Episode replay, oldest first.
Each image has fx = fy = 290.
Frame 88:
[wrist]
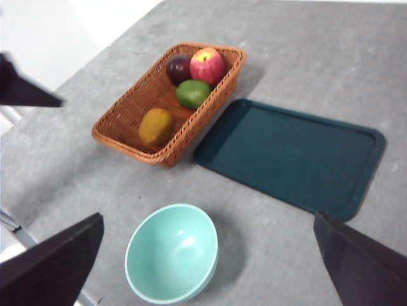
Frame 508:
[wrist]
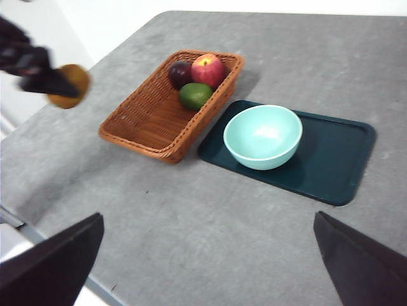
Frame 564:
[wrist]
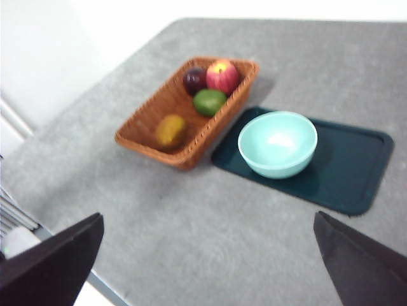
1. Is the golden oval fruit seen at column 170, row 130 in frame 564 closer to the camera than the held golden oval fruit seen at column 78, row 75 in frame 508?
no
